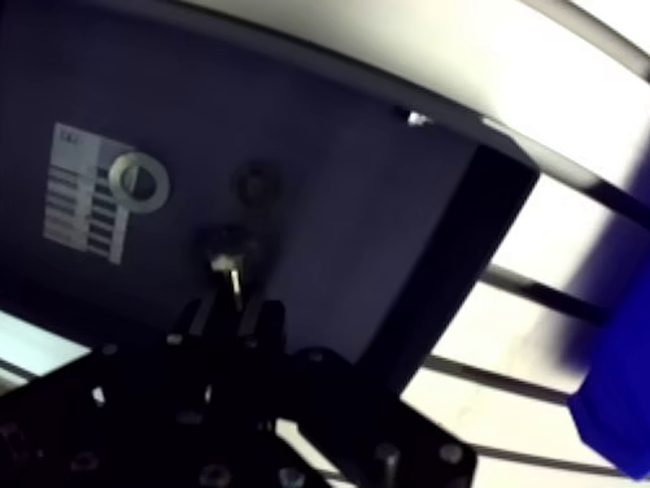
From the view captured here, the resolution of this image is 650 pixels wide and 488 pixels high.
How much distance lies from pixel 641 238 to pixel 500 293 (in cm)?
6.7

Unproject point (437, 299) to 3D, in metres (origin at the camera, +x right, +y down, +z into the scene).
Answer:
(0.038, 0.019, 0.165)

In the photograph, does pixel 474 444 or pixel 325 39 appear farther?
pixel 474 444

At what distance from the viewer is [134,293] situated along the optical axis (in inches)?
7.49

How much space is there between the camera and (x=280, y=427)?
238mm

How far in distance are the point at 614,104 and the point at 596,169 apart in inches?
1.00

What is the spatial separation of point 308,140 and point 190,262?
0.065 m

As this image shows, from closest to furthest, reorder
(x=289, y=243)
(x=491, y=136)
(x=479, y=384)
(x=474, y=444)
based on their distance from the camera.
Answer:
(x=491, y=136)
(x=289, y=243)
(x=479, y=384)
(x=474, y=444)

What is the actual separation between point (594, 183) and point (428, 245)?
0.074 m

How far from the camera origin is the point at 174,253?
0.591 ft

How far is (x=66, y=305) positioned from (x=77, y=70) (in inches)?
3.81

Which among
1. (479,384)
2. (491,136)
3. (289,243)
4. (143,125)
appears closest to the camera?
(491,136)

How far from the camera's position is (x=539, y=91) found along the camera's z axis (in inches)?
5.93

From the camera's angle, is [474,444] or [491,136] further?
[474,444]

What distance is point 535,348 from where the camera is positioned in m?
0.206

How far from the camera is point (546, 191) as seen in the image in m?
0.170

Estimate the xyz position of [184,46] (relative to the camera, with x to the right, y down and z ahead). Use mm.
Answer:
(-44, -62, 143)

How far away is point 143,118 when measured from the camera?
0.155 meters

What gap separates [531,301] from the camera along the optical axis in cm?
19.4

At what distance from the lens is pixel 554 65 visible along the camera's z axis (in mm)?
146

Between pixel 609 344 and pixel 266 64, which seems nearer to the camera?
pixel 266 64

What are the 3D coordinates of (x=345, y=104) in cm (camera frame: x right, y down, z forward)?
(0.6, -4.4, 15.1)

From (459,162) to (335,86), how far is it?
4.8 cm
